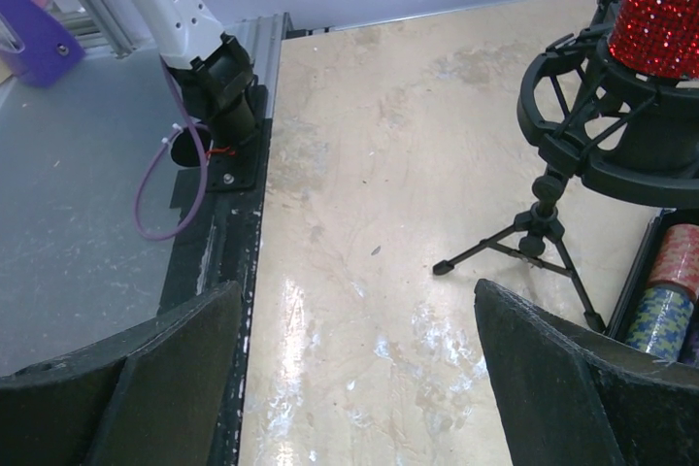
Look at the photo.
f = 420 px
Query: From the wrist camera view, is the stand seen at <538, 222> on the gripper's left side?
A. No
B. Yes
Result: A
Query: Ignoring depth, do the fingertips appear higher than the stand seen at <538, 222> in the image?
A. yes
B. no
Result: B
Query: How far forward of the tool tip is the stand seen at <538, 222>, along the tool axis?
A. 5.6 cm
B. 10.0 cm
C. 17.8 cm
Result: C
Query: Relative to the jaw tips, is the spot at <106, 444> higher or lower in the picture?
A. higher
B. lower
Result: B
